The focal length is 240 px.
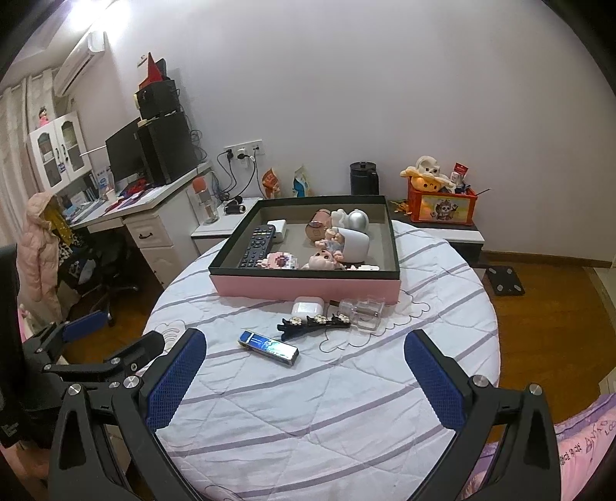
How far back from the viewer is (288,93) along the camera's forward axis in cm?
96.3

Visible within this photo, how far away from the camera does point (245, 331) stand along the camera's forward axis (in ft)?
0.983

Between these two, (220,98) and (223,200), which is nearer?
(220,98)

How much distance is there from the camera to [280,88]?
0.952 meters

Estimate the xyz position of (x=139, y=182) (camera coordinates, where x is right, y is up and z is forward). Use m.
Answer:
(-1.078, 0.540, 1.227)

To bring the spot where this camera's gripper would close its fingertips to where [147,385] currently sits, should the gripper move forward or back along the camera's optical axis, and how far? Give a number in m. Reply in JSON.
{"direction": "back", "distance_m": 0.067}

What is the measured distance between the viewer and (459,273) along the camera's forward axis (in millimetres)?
325

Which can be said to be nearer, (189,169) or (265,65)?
(265,65)

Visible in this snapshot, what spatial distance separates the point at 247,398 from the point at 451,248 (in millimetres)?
403

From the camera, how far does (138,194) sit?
1.038 m

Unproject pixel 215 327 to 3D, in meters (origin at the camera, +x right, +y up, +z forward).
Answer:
(-0.129, -0.093, 0.324)

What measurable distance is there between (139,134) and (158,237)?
571mm

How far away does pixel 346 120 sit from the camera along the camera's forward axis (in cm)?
100.4

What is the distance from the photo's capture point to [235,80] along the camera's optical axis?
94.5 cm

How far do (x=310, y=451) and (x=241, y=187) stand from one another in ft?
4.604

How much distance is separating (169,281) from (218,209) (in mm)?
523

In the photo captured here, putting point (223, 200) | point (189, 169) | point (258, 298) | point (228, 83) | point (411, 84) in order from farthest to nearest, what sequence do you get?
point (223, 200)
point (189, 169)
point (228, 83)
point (411, 84)
point (258, 298)

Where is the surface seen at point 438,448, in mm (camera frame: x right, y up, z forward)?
(133, -181, 152)

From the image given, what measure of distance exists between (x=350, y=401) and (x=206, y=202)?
1197 millimetres

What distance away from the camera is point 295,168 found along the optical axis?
4.032 feet

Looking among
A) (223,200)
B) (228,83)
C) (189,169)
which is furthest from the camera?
(223,200)

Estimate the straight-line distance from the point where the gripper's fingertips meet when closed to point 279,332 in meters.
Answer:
0.190

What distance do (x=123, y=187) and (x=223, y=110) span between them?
3.529 feet

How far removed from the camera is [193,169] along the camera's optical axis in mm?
1180

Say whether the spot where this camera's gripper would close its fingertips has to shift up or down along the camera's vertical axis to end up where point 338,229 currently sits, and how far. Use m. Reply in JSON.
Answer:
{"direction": "up", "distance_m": 0.089}

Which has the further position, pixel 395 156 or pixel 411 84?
pixel 395 156

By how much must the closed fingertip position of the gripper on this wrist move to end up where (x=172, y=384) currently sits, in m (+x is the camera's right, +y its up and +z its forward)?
(-0.051, -0.010, -0.057)
